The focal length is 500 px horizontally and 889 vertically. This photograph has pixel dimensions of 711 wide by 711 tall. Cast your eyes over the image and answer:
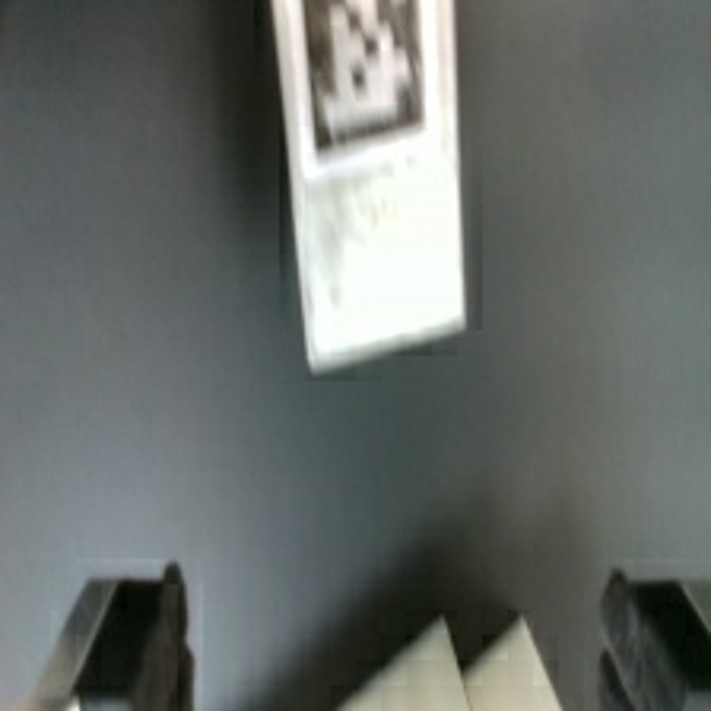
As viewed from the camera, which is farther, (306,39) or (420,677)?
(420,677)

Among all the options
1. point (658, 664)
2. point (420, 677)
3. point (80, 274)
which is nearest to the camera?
point (658, 664)

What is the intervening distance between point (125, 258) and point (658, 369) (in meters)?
0.139

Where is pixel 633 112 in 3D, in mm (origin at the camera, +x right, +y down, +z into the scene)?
(68, -33, 125)

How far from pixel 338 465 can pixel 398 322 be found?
0.045 meters

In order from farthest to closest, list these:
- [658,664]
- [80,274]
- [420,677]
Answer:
[420,677] → [80,274] → [658,664]

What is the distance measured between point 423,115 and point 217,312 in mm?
59

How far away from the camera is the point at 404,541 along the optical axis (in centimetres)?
13.7

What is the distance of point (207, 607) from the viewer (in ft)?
0.435

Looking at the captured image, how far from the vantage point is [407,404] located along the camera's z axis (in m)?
0.130

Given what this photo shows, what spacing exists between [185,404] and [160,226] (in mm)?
25

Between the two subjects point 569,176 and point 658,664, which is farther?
point 569,176

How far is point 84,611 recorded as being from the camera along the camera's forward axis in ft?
0.239

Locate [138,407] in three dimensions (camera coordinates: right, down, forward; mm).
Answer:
(-53, 8, 120)

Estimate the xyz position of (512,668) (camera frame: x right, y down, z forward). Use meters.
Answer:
(0.042, 0.050, 0.140)

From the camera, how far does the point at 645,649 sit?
0.236 feet

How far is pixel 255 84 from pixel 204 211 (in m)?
0.020

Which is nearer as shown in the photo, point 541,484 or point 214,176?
point 214,176

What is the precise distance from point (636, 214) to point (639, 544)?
56 millimetres

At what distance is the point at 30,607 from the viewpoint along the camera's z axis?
125mm

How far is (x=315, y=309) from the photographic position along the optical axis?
0.294ft

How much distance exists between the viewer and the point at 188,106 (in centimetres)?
11.0

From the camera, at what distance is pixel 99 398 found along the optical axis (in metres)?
0.119
